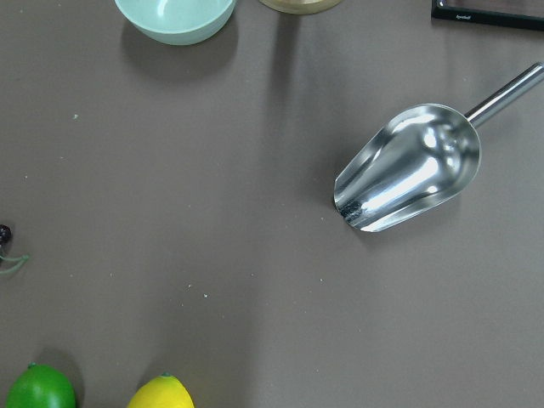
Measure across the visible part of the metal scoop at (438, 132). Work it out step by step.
True span ≈ 8.9 cm
Edges: (424, 104), (465, 186)
Span in pixels = √((465 - 424)² + (186 - 104)²) = 92 px
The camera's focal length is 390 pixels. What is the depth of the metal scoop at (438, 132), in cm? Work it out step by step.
Depth = focal length · true span / span in pixels = 390 · 8.9 / 92 = 37.7 cm
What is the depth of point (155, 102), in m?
0.440
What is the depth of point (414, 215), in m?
0.409
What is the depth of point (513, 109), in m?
0.428
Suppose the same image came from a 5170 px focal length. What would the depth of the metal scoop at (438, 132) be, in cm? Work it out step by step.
Depth = focal length · true span / span in pixels = 5170 · 8.9 / 92 = 500.1 cm
